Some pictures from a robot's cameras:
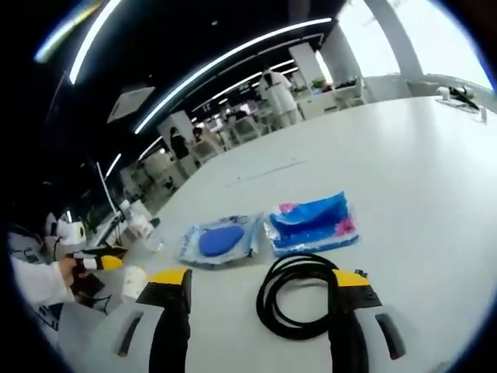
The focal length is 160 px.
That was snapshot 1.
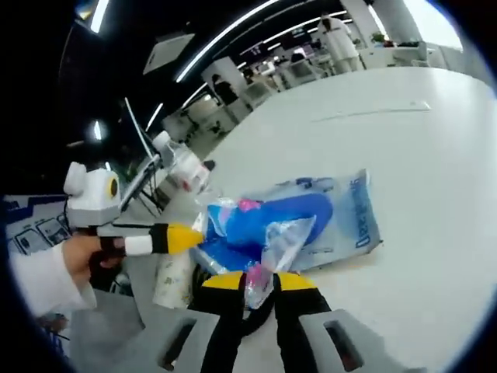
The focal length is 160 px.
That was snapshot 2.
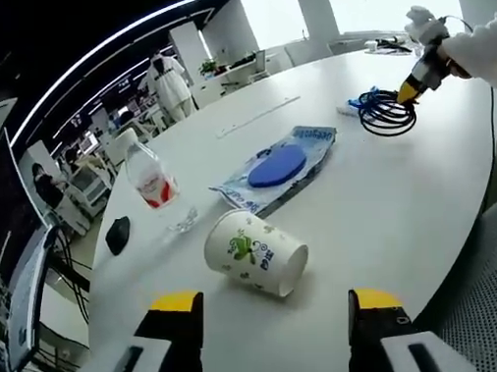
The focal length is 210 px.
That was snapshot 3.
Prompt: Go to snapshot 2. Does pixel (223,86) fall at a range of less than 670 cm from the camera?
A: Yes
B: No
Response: A

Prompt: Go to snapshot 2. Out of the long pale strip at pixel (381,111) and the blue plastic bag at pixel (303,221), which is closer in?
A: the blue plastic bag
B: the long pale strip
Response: A

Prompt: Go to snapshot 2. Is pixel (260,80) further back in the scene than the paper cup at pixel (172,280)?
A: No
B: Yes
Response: B

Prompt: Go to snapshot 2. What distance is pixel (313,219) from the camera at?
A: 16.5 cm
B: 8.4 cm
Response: A

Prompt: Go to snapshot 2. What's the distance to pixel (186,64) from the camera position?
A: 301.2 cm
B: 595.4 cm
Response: A

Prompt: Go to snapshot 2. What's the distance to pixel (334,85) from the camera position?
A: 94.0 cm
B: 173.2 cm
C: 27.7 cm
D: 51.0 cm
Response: D

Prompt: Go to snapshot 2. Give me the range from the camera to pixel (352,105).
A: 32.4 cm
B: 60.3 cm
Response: A

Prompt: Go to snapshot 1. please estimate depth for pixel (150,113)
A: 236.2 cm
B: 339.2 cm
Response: B

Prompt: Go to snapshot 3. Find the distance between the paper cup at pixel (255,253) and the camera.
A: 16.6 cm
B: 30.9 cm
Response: A

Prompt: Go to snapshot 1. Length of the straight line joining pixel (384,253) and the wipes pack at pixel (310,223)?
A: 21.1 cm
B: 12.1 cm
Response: B

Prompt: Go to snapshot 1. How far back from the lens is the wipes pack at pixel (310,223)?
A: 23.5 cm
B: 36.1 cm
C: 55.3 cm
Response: A

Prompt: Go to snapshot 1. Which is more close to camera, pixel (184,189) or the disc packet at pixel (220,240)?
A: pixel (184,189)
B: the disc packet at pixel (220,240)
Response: B

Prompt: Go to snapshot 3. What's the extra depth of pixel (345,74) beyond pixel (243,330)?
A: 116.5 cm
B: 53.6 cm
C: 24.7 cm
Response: B

